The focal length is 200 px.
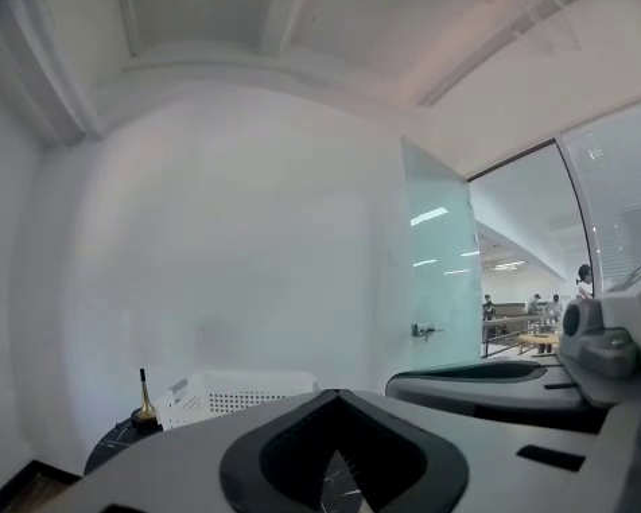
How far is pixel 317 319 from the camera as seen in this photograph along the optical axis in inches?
38.95

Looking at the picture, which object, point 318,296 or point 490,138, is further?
point 490,138

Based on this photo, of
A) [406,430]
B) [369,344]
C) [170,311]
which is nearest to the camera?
[406,430]

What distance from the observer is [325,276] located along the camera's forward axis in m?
1.056

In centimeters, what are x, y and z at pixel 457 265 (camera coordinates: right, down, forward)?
(101.4, 4.3, 133.1)

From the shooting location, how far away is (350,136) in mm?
1329

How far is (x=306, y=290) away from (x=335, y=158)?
841 mm

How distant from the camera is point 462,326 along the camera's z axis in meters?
1.232

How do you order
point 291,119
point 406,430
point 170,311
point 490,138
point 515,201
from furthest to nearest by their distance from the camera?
point 515,201, point 490,138, point 291,119, point 170,311, point 406,430

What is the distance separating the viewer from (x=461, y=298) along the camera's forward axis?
1.282m

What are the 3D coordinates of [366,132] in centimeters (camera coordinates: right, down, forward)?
(32.4, -92.1, 139.5)

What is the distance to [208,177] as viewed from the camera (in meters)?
0.966

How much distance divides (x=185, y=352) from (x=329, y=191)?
1.105 metres

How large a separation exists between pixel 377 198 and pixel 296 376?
1.139 m

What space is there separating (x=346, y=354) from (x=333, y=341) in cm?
11.3

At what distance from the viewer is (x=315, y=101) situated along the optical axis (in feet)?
4.297

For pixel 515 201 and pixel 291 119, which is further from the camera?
pixel 515 201

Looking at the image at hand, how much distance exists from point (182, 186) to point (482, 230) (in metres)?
2.946

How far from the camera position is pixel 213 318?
2.747 ft

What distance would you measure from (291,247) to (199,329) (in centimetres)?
58.2

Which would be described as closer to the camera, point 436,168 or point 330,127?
point 330,127

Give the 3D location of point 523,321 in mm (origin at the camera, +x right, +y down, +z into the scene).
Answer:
(3223, 905, 2245)

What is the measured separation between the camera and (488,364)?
8.9 cm
